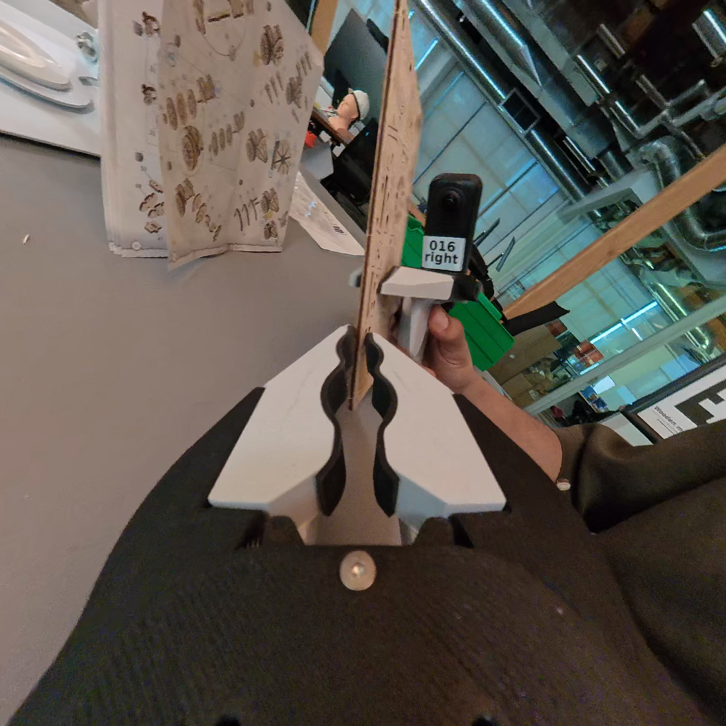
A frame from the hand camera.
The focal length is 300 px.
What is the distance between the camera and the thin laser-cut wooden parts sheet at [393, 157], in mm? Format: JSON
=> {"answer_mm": 144}
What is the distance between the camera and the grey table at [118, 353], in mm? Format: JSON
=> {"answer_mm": 141}
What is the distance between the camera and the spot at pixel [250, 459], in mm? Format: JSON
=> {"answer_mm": 73}
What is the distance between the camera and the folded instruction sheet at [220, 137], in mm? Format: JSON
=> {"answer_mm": 191}
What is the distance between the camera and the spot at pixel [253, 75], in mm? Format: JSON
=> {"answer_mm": 202}
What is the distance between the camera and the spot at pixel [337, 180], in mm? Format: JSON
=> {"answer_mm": 3119}
